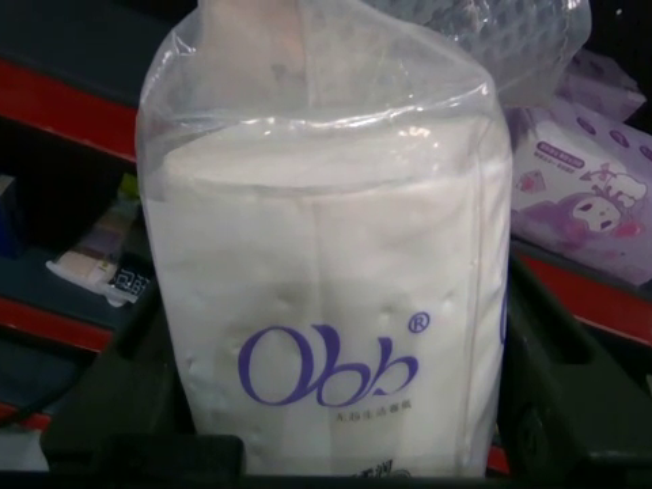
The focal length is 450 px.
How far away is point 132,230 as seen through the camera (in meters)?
0.673

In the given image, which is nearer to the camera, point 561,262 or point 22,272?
point 561,262

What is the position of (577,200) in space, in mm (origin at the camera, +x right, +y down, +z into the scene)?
(178, -31, 320)

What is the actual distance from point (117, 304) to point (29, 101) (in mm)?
390

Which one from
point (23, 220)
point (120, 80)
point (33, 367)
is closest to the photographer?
point (120, 80)

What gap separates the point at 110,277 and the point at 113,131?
0.369m

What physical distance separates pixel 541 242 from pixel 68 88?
1.233 feet

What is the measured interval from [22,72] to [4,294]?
440 millimetres

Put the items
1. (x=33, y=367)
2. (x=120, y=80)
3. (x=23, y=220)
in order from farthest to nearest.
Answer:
(x=33, y=367), (x=23, y=220), (x=120, y=80)

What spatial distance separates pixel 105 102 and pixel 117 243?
407 mm

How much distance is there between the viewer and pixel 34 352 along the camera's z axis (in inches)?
35.75

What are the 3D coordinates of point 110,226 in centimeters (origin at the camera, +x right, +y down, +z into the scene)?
(-34.9, -3.0, 69.2)

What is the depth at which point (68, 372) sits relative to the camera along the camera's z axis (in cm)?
90.9

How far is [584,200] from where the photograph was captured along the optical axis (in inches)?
12.54

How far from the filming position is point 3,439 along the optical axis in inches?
34.21

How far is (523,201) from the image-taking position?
0.332 m

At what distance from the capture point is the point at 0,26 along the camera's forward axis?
1.012ft

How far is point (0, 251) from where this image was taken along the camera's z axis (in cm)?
61.8

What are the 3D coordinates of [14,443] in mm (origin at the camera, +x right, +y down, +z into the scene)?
(-650, 416, 872)

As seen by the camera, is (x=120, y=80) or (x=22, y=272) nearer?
(x=120, y=80)

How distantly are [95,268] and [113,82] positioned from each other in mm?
398

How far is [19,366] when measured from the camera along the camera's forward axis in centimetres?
88.7
